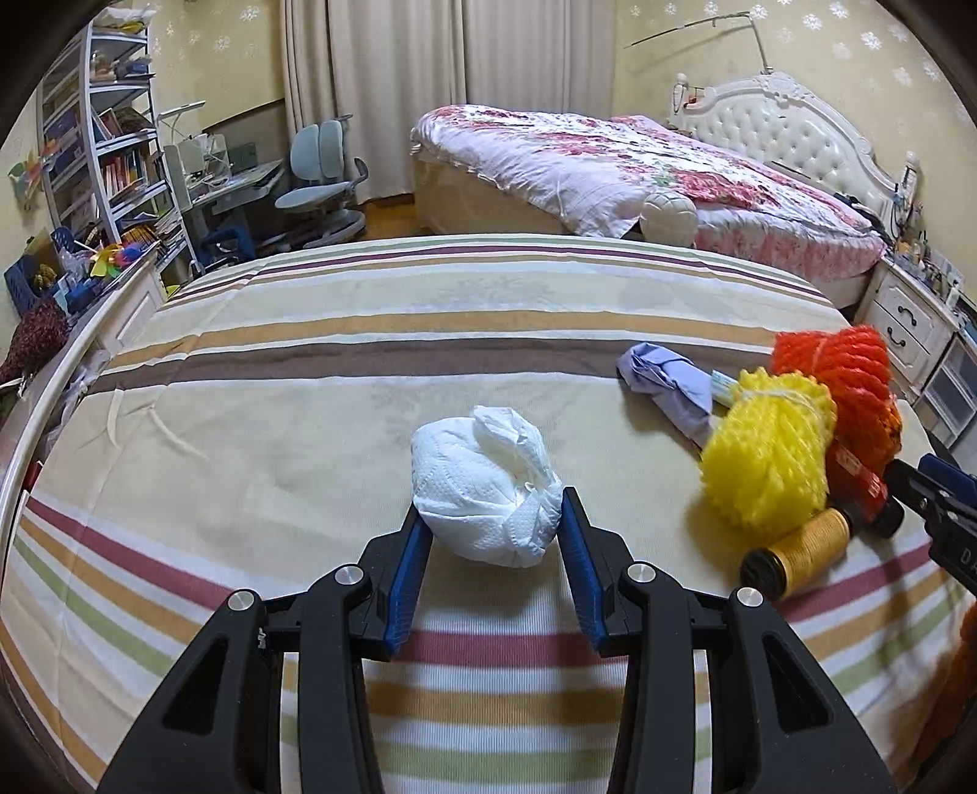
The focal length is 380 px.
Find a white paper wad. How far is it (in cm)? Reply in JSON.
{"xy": [486, 488], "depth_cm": 10.2}
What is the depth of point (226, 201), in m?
1.261
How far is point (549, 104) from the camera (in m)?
2.131
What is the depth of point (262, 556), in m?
0.119
